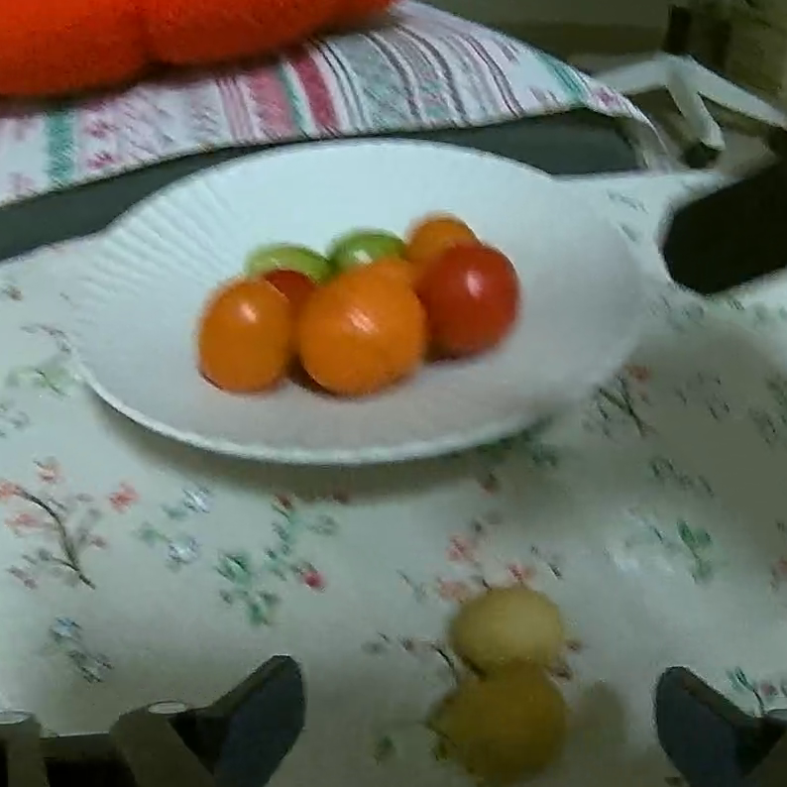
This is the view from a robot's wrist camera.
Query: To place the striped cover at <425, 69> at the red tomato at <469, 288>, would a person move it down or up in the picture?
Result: Down.
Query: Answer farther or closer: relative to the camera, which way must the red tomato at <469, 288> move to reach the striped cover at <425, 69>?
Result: Farther.
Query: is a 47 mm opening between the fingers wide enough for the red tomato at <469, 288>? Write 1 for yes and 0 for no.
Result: 1
